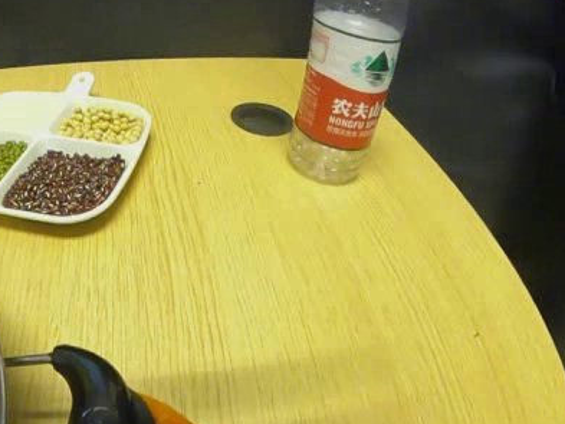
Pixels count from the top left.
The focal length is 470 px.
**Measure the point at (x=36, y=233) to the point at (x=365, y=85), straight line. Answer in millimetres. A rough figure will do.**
Approximately 240mm

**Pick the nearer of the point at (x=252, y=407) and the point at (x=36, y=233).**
The point at (x=252, y=407)

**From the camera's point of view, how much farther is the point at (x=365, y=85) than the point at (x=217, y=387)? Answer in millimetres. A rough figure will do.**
Approximately 89mm

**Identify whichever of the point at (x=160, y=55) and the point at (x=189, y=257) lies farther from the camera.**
The point at (x=160, y=55)

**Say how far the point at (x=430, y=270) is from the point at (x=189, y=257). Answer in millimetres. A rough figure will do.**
Approximately 165mm

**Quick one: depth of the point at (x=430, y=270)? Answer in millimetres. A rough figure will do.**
Approximately 306mm

